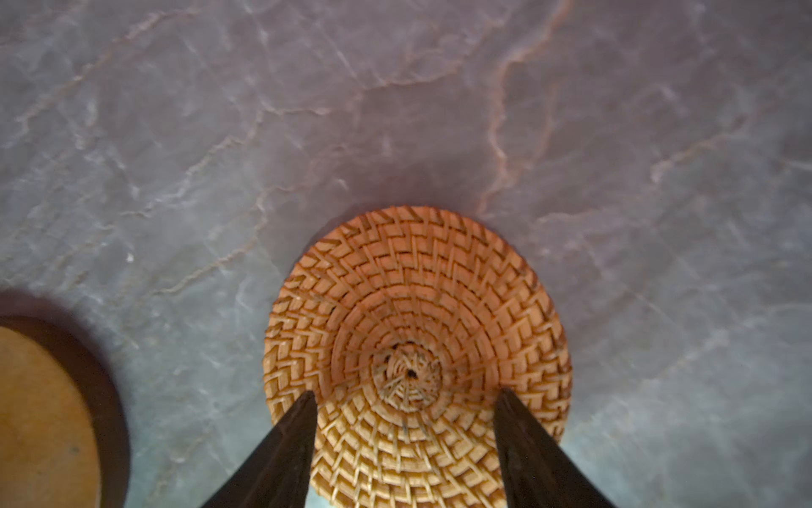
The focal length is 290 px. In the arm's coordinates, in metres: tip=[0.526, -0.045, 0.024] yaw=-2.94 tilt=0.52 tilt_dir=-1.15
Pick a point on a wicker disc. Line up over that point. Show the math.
Wicker disc: pixel (415, 320)
Where the gripper would land: (404, 404)
Gap right in the image ≈ 0.004 m
Gap up in the image ≈ 0.028 m
Image right, in the arm's axes = (cos(yaw), sin(yaw)) = (cos(-2.94), sin(-2.94)) = (-0.980, -0.200)
Image up, in the arm's axes = (-sin(yaw), cos(yaw)) = (0.200, -0.980)
Move = gap right × image right + gap up × image up = 0.004 × (-0.980, -0.200) + 0.028 × (0.200, -0.980) = (0.002, -0.028) m
New position = tip + move = (0.526, -0.045) + (0.002, -0.028) = (0.528, -0.073) m
Distance to move = √(0.002² + (-0.028)²) = 0.028 m
Already lined up (within 0.02 m)? 0.028 ≥ 0.02, so no
